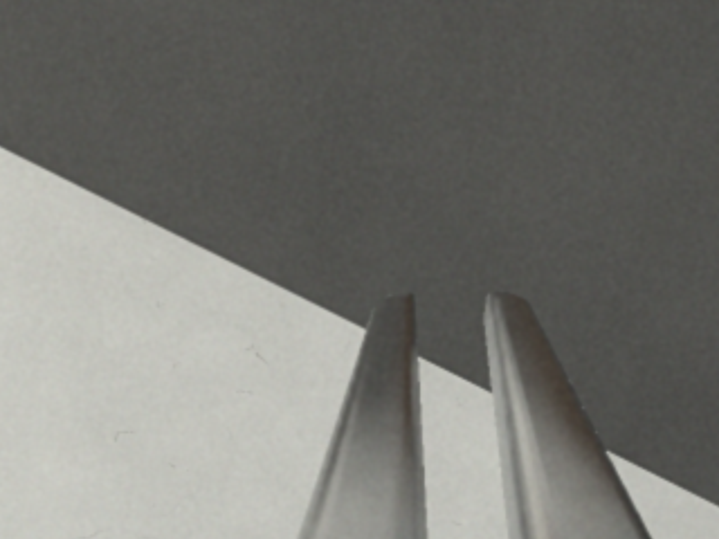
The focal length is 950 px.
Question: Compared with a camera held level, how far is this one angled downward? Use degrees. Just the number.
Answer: 73

